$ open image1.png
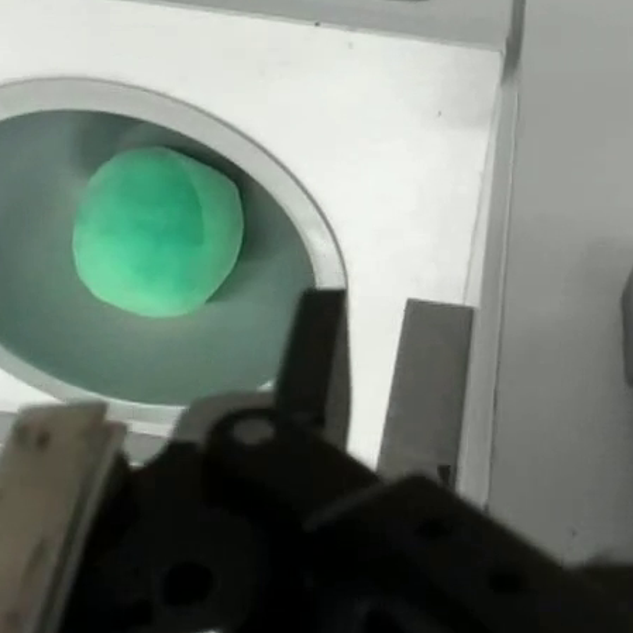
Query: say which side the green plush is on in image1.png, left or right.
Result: left
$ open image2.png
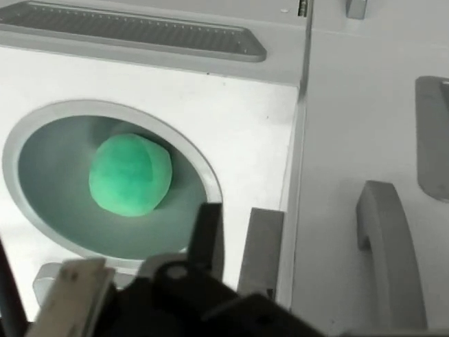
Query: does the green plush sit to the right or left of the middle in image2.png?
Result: left
